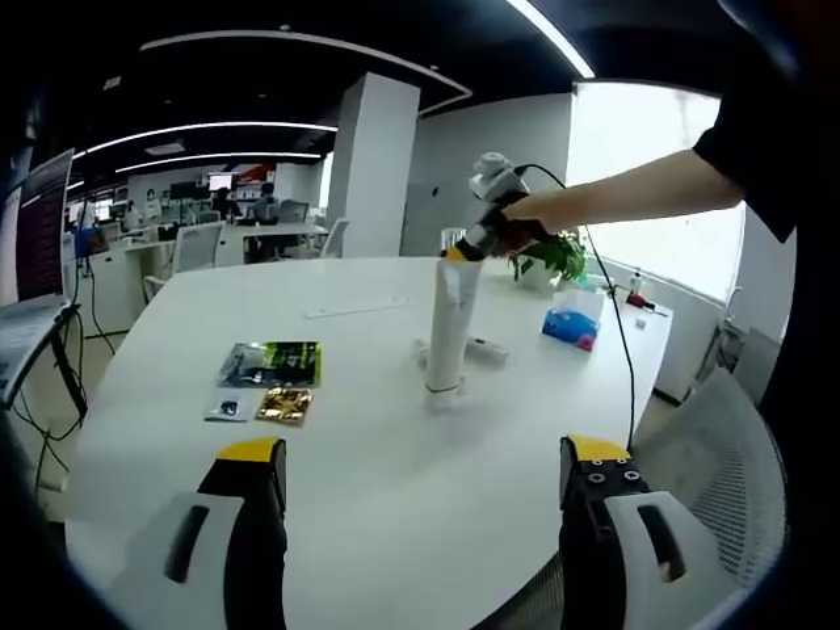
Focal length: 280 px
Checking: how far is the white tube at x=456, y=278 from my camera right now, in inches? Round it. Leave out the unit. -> 11
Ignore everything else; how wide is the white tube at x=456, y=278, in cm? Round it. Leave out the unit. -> 4
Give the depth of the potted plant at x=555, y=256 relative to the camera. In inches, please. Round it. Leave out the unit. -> 37
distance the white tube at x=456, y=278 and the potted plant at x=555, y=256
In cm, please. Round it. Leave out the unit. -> 82
